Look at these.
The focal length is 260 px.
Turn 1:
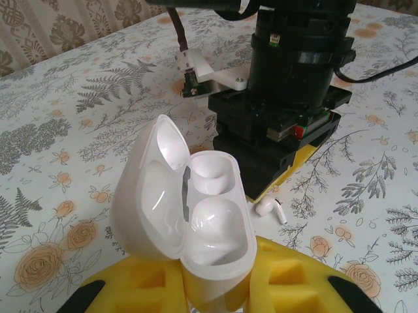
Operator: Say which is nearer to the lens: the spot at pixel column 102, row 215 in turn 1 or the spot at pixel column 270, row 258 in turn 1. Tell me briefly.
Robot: Pretty sure it's the spot at pixel column 270, row 258 in turn 1.
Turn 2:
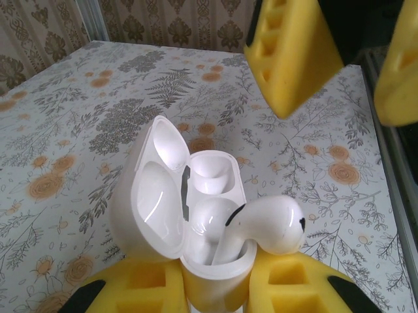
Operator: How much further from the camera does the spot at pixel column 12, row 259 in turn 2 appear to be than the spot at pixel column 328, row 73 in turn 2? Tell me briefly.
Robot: 13.7cm behind.
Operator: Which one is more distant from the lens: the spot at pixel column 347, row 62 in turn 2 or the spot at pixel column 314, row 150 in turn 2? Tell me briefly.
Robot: The spot at pixel column 314, row 150 in turn 2.
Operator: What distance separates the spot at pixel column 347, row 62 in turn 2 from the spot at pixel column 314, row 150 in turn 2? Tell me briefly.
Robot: About 24.6cm apart.
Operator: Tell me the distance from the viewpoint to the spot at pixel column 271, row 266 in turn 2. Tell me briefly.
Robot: Roughly 7.3cm from the viewpoint.
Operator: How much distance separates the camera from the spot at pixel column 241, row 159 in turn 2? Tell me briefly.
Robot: Approximately 36.3cm.
